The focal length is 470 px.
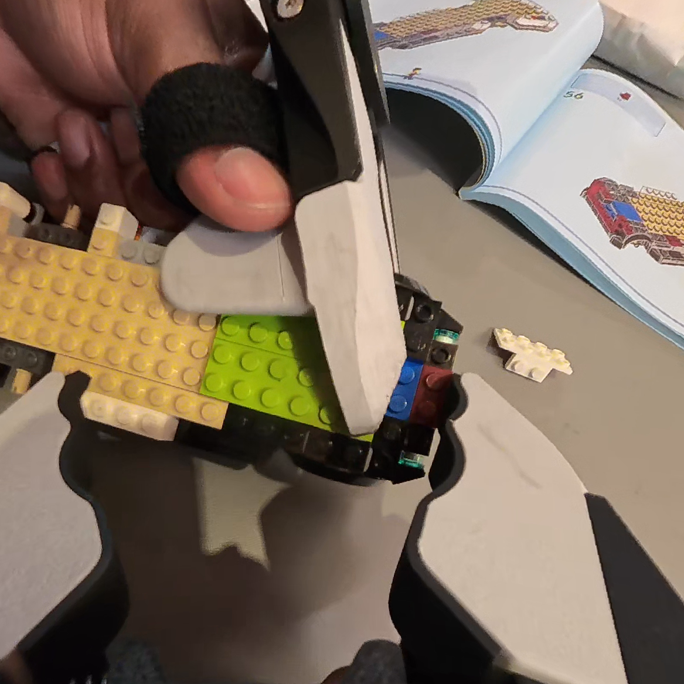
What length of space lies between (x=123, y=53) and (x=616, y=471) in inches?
8.94

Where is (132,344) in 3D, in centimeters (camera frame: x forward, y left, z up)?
(12.7, 6.1, -0.1)

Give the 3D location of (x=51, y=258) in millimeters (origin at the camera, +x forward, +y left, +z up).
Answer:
(128, 85, 23)

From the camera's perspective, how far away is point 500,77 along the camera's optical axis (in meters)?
0.246

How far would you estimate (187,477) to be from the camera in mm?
158

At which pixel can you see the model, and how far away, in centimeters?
[81, 299], 12.7 centimeters

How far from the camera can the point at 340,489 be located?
17.2cm

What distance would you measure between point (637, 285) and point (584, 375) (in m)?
0.057

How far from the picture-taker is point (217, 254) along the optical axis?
121 mm

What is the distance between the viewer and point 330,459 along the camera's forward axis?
0.122m

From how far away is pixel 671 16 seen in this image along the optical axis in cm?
31.6

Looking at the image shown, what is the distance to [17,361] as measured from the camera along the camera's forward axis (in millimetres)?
128

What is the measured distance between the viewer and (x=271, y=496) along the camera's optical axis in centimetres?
16.4

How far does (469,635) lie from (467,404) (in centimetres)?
5.8

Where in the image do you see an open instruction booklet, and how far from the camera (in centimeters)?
(616, 177), 27.7 centimeters
